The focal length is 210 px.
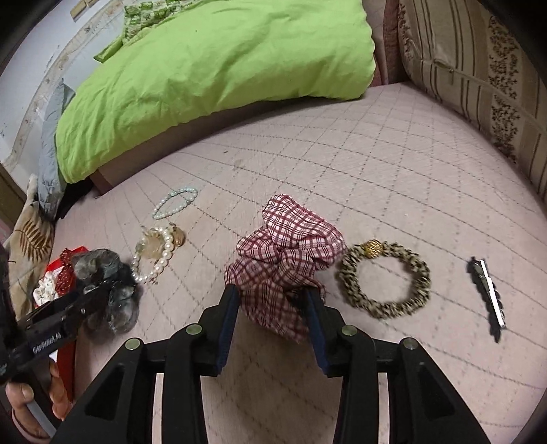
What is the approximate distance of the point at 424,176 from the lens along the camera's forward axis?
153 millimetres

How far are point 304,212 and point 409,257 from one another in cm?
8.2

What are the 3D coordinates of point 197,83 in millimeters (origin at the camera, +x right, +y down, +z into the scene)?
(-102, -217, 228)

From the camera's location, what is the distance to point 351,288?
126mm

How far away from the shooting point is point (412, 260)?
119mm

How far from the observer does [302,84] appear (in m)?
0.248

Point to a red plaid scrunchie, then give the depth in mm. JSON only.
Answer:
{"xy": [287, 253], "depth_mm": 127}

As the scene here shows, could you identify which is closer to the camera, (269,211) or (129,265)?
(269,211)

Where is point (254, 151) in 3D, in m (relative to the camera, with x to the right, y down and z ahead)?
(-0.020, -0.111, 0.258)

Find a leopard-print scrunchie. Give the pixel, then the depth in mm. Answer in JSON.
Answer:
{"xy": [385, 280], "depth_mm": 124}

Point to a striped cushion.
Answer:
(479,68)

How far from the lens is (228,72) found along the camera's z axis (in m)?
0.220

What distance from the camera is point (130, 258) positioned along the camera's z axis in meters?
0.228

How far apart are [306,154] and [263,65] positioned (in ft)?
0.480

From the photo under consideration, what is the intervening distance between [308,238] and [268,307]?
0.162 feet

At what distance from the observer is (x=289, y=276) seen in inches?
4.75

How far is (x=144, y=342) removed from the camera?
157 millimetres

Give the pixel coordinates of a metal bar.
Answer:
(487, 294)

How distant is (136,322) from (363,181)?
0.263 metres

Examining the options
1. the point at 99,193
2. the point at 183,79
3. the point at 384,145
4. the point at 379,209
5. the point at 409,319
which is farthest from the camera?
the point at 99,193
